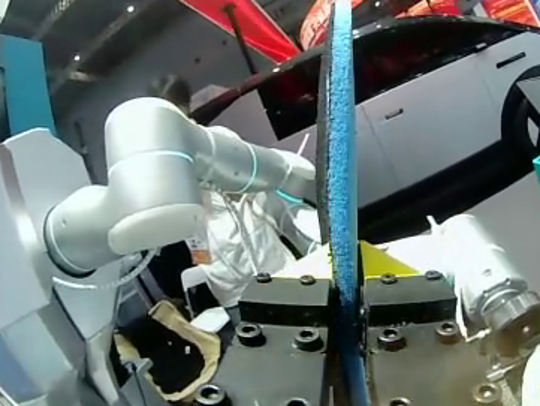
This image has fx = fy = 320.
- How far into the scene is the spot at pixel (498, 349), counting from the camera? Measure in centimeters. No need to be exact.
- 27 centimeters
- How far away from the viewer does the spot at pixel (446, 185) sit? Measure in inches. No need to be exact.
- 95 inches
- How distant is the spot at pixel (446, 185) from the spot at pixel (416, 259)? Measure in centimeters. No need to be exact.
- 237 centimeters
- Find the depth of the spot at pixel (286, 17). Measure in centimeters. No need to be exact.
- 598 centimeters
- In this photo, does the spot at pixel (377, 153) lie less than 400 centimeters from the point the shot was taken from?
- yes
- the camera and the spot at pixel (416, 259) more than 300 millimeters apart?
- yes
